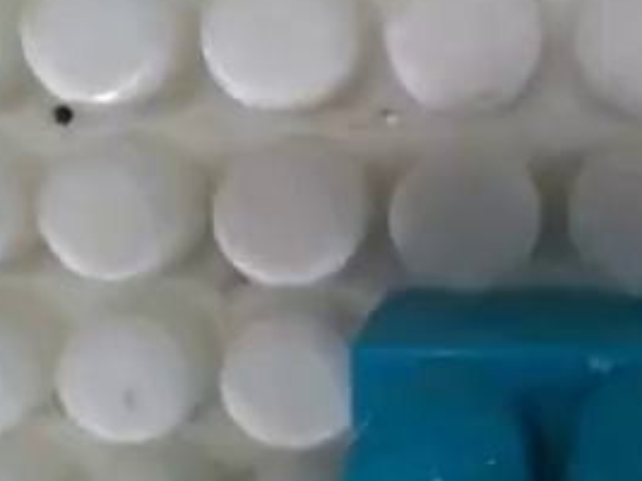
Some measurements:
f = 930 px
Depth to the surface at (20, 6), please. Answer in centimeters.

Looks like 17.6 cm.

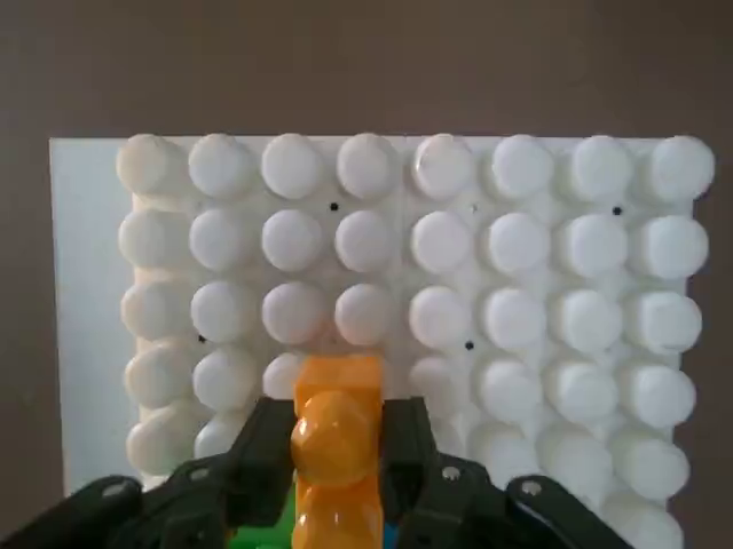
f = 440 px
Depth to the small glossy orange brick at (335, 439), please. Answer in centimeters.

Looks like 11.7 cm.

